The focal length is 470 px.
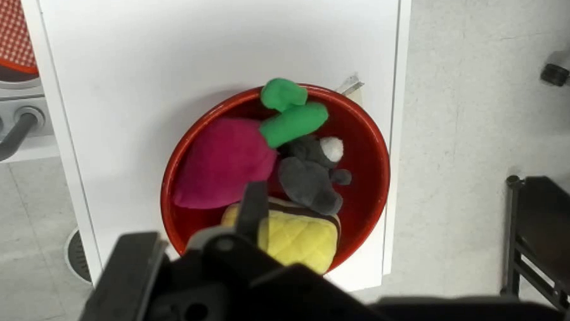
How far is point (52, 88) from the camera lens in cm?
30.6

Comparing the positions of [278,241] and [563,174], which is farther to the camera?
[563,174]

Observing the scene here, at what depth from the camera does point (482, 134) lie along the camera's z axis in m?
1.446

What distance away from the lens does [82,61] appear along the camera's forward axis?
305 millimetres

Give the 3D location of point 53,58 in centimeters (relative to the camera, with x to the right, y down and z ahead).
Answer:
(-14.5, -6.5, 30.0)

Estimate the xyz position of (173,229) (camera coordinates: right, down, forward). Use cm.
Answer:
(-7.2, 4.5, 30.9)

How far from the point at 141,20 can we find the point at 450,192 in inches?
54.75

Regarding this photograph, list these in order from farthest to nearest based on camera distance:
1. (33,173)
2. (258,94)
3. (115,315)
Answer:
(33,173) → (258,94) → (115,315)

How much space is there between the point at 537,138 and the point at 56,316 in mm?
1555

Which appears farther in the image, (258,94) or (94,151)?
(94,151)

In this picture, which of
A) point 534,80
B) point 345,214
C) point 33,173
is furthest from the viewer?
point 534,80

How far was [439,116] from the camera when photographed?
1381mm

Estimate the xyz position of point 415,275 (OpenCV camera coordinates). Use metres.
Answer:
(0.468, 0.412, 1.652)

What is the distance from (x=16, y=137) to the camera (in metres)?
0.580

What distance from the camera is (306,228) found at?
0.321 m

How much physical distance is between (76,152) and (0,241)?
3.414 feet

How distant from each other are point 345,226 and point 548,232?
0.725ft

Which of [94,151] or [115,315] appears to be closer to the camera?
[115,315]

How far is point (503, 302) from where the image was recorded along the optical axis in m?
0.095

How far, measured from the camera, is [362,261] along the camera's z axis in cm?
42.8

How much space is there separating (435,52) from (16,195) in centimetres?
113.7

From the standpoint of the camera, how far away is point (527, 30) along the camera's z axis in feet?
4.324

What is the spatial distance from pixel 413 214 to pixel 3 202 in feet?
3.790
